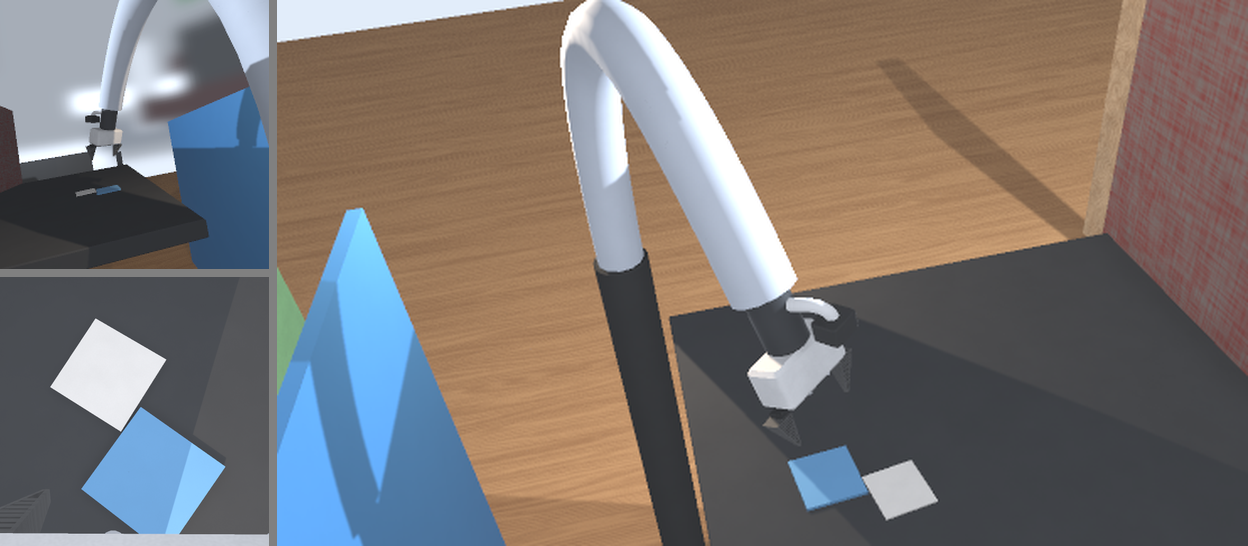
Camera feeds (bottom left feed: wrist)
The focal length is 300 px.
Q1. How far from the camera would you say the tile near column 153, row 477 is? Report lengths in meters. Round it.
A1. From the viewpoint of this photo, the tile near column 153, row 477 is 0.22 meters away.

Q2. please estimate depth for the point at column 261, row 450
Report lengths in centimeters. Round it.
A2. The point at column 261, row 450 lies at roughly 22 centimeters from the camera.

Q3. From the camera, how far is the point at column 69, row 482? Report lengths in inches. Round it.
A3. In this image, the depth of the point at column 69, row 482 is roughly 9 inches.

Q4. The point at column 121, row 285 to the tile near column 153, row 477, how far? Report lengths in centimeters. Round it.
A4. distance from the point at column 121, row 285 to the tile near column 153, row 477 is roughly 15 centimeters

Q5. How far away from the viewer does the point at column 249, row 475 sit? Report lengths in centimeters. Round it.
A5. From where the picture was taken, the point at column 249, row 475 is about 22 centimeters away.

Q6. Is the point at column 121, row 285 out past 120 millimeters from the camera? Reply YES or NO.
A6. YES

